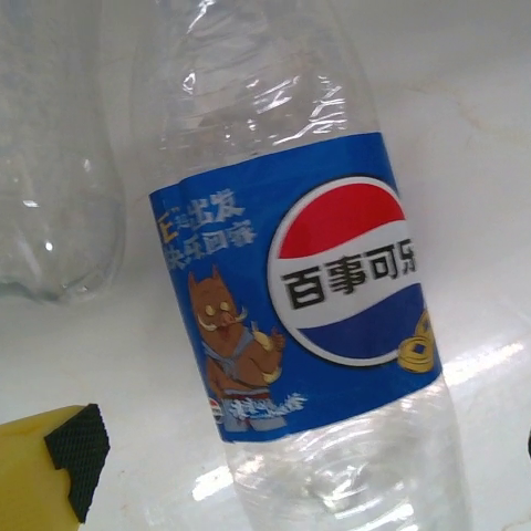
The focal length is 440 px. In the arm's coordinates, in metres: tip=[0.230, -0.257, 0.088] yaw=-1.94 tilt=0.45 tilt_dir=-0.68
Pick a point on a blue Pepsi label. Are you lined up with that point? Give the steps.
Blue Pepsi label: pixel (297, 298)
Spot straight below the gripper: (300, 387)
Gap right in the image ≈ -0.001 m
Gap up in the image ≈ 0.025 m
Image right, in the arm's axes = (cos(yaw), sin(yaw)) = (cos(-1.94), sin(-1.94)) = (-0.361, -0.933)
Image up, in the arm's axes = (-sin(yaw), cos(yaw)) = (0.933, -0.361)
Move = gap right · image right + gap up · image up = -0.001 · (-0.361, -0.933) + 0.025 · (0.933, -0.361) = (0.024, -0.008) m
Target = tip + move = (0.230, -0.257) + (0.024, -0.008) = (0.254, -0.265) m
Distance to move = √(0.024² + (-0.008)²) = 0.025 m
Lined up (within 0.02 m)? 0.025 ≥ 0.02, so no
